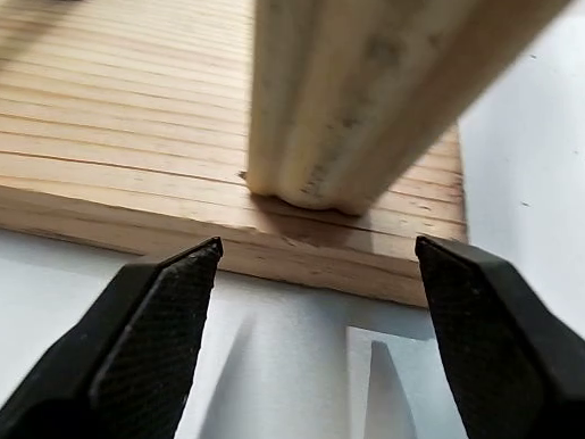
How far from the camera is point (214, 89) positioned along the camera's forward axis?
0.463ft

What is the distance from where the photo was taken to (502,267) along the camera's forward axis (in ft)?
0.213

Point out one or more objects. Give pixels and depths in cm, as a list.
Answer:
- leaning leg (389, 54): 5.5 cm

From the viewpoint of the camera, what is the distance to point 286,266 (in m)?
0.113

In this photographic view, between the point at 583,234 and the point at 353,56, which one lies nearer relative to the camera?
the point at 353,56

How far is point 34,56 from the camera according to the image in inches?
5.72

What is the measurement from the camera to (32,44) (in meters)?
0.150

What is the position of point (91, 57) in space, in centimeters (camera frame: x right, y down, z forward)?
(-8.2, -6.7, 14.7)

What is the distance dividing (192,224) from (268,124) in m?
0.042

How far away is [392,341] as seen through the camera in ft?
0.354

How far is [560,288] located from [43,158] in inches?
7.09

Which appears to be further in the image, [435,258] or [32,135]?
[32,135]

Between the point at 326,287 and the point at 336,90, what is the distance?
0.071 meters

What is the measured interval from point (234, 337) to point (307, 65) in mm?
82

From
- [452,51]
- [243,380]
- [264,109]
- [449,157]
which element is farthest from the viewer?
[449,157]

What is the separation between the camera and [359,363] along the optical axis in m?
0.104

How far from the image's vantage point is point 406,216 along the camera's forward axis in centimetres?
10.9

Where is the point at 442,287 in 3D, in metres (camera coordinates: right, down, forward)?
(0.035, 0.016, 0.080)
